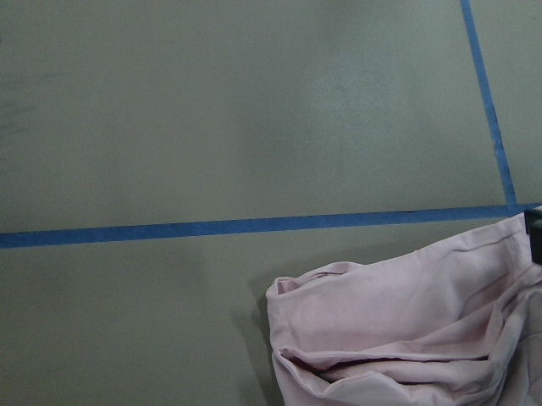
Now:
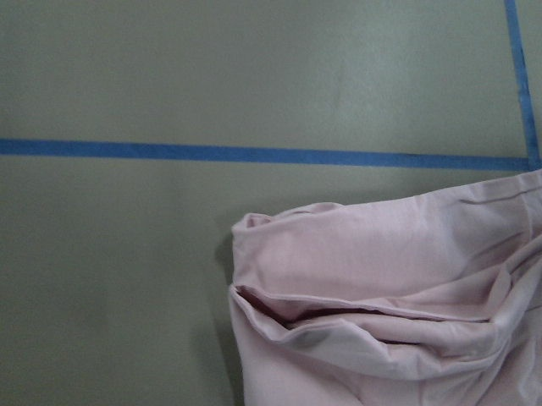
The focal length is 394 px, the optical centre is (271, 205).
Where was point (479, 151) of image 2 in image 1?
[466, 203]
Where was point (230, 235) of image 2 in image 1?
[264, 300]
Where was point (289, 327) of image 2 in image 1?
[324, 378]
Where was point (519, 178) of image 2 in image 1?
[501, 224]
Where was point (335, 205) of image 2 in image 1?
[350, 264]
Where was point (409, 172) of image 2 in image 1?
[408, 227]
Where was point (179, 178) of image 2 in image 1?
[212, 252]
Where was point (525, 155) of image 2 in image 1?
[504, 202]
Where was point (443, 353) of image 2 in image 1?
[453, 388]
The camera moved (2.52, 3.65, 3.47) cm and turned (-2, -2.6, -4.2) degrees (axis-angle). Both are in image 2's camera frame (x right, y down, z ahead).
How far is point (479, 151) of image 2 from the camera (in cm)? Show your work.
Same point in image 1: (466, 203)
Lens distortion: small
Corrected for the turn = (466, 203) rotated by (2, 2.6, 4.2) degrees = (489, 204)
Shift in y = 204 - 151 = 53 px
Pixels from centre = 204 - 205 = -1 px
Depth = (focal length × move down - pixels from centre × move ahead) / shift = (394 × 3.65 - (-1) × 3.47) / 53 = (1438.1 - (-3.47)) / 53 = 1441.57 / 53 = 27.2 cm
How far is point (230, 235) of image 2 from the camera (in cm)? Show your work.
Same point in image 1: (264, 300)
Lens distortion: small
Corrected for the turn = (264, 300) rotated by (2, 2.6, 4.2) degrees = (275, 285)
Shift in y = 285 - 235 = 50 px
Pixels from centre = 285 - 205 = 80 px
Depth = (focal length × move down - pixels from centre × move ahead) / shift = (394 × 3.65 - 80 × 3.47) / 50 = (1438.1 - 277.6) / 50 = 1160.5 / 50 = 23.2 cm
